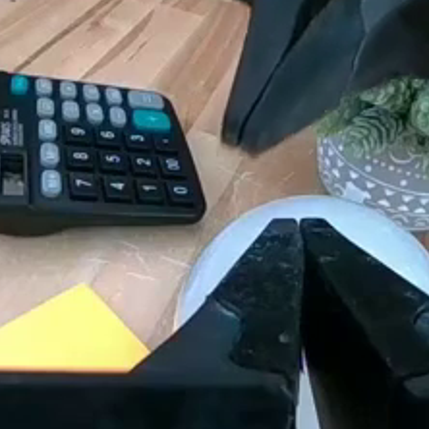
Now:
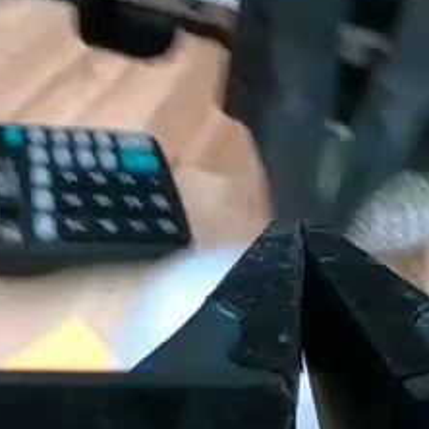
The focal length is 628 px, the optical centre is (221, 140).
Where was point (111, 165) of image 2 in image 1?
[120, 121]
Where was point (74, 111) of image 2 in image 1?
[82, 65]
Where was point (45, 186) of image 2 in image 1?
[51, 139]
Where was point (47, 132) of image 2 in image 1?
[54, 82]
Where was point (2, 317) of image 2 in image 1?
[1, 276]
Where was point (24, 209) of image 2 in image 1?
[28, 163]
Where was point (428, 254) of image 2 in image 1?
out of view
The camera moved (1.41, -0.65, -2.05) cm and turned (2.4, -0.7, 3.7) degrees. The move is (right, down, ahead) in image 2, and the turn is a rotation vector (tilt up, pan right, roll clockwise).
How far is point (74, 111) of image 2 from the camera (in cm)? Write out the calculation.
In image 1: (82, 65)
Lens distortion: small
With the camera's turn undone = (82, 65) rotated by (-2.4, 0.7, -3.7) degrees = (87, 101)
Parallax in x = 87 - 74 = 13 px
Pixels from centre = 87 - 221 = -134 px
Depth = (focal length * move right - pixels from centre * move ahead) / parallax = (628 * 1.41 - (-134) * (-2.05)) / 13 = (885.48 - 274.7) / 13 = 610.78 / 13 = 47.0 cm
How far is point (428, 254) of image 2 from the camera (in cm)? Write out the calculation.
In image 1: out of view, so can't triangulate
Estimated depth ~ 36.8 cm
